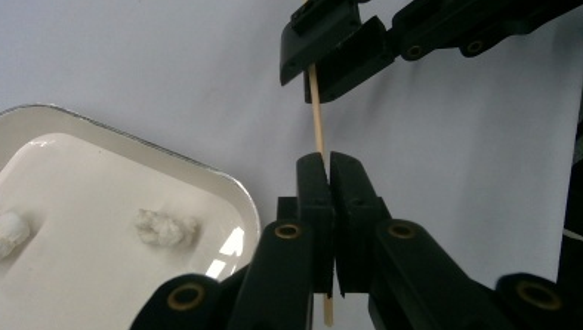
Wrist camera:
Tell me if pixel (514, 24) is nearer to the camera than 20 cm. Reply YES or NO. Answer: YES.
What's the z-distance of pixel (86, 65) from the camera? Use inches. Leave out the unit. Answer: 7.5
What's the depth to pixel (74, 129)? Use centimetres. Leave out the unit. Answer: 16.5
